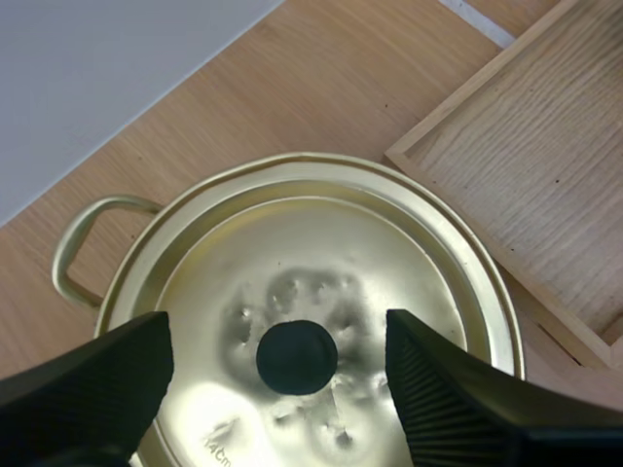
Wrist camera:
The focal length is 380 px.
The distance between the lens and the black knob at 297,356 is 5.1 inches.
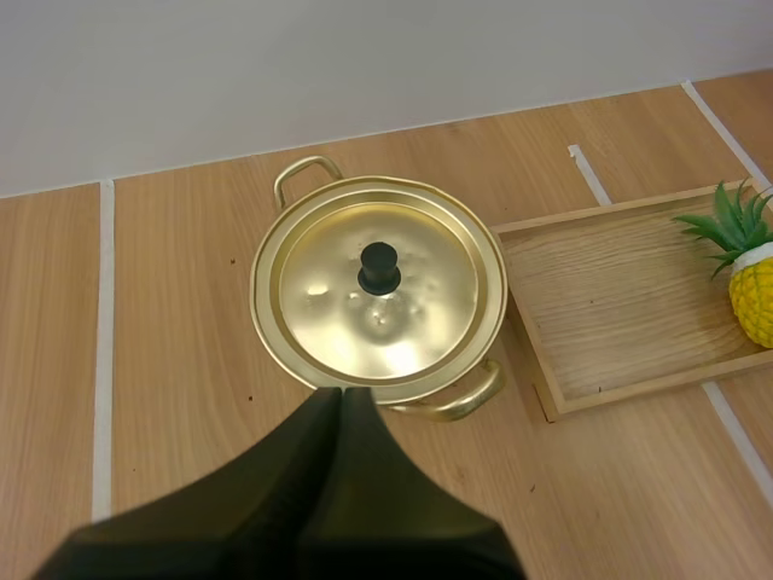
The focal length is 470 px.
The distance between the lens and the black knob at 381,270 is 11.4 inches.
